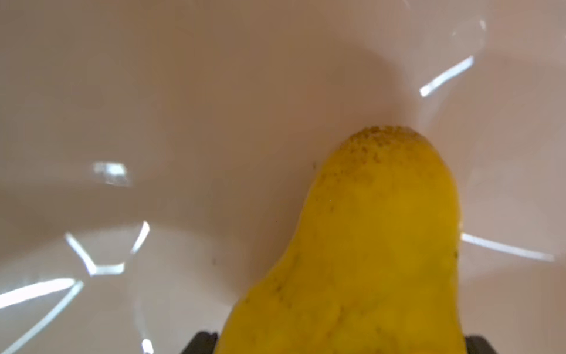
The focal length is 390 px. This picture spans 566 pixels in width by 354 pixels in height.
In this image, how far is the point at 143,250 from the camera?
0.382 ft

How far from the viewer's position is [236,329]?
0.267ft

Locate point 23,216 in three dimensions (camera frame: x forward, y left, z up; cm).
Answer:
(10.4, 5.9, -0.8)

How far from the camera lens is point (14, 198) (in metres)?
0.101

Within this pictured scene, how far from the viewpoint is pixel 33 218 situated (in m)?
0.105

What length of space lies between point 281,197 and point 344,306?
44 mm

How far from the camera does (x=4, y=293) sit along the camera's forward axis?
0.111m

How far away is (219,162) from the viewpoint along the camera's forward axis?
109 mm

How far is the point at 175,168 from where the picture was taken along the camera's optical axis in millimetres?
107

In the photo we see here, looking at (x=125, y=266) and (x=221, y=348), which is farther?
(x=125, y=266)

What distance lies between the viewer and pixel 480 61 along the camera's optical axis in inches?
3.63

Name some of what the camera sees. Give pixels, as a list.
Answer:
- yellow lemon (348,333)

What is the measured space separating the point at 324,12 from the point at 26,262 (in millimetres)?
92

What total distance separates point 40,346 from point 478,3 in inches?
5.47

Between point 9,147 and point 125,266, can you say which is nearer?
point 9,147

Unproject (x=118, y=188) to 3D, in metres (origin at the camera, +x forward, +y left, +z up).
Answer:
(0.106, 0.040, -0.002)

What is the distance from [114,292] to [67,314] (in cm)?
1.2
